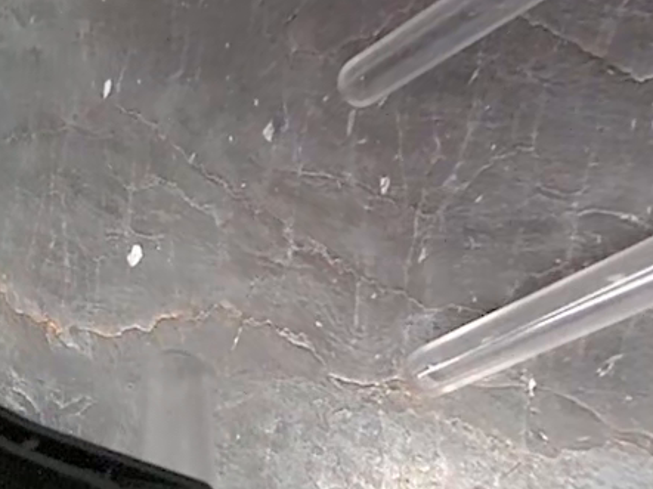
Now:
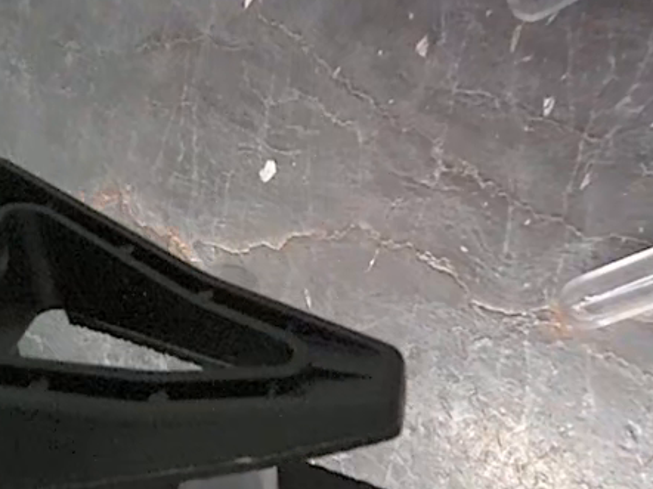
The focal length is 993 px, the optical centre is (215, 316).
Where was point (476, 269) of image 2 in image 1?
[331, 343]
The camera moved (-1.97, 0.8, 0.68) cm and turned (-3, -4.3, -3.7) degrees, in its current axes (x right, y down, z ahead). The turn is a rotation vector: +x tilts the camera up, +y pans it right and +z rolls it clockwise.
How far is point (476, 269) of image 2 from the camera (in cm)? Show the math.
In image 1: (331, 343)
Lens distortion: small
Corrected for the turn = (331, 343) rotated by (3, 4.3, 3.7) degrees = (407, 301)
Disparity in x = 407 - 476 = -69 px
Pixels from centre = 407 - 215 = 192 px
Depth = (focal length · move right - pixels from centre · move ahead) / disparity = (993 · (-1.97) - 192 · 0.68) / (-69) = (-1956.21 - 130.56) / (-69) = -2086.77 / (-69) = 30.2 cm
